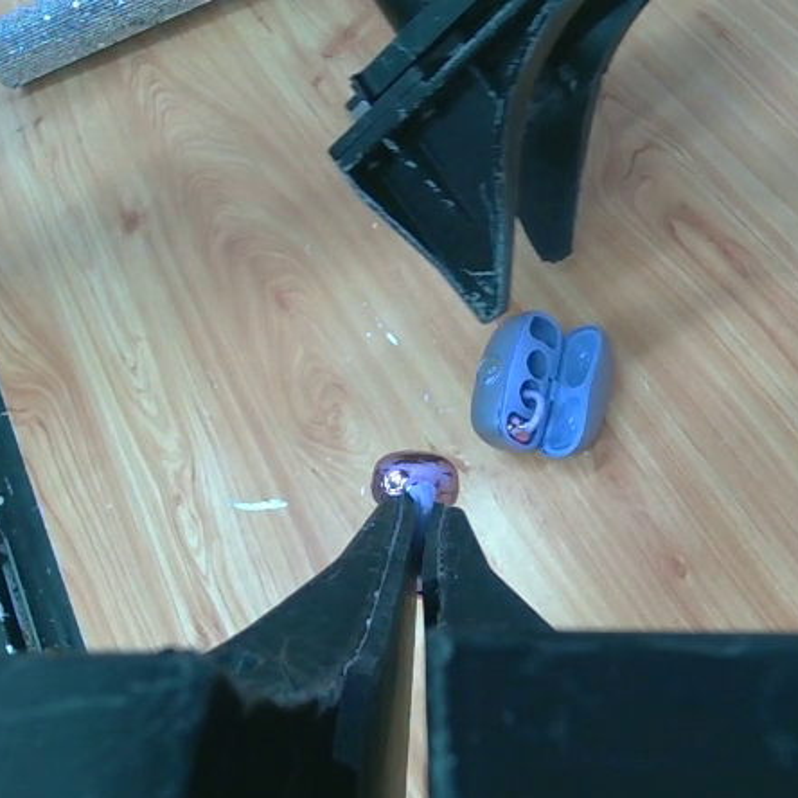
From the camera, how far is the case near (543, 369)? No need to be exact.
34 cm
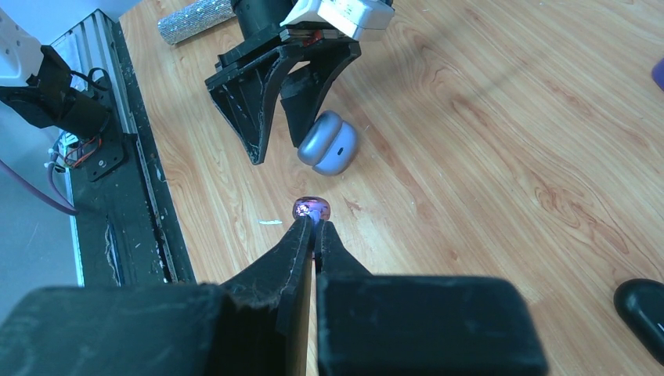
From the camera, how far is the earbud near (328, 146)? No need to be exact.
35 cm
